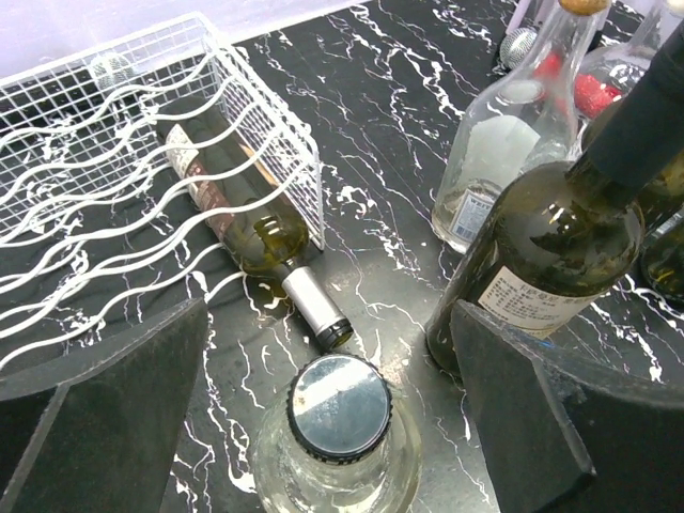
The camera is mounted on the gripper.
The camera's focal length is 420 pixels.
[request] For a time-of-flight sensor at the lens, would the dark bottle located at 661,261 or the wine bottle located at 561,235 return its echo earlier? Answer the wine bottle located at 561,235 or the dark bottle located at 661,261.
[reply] the wine bottle
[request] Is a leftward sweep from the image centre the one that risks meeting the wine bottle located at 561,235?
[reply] no
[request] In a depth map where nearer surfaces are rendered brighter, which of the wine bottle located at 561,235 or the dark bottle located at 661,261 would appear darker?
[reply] the dark bottle
